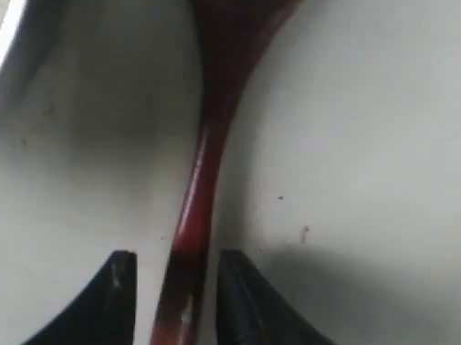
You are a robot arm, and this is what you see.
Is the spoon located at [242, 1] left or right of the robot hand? right
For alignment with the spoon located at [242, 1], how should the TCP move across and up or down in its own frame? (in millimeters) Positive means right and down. 17, -70
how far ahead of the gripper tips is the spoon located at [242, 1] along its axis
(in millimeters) 24
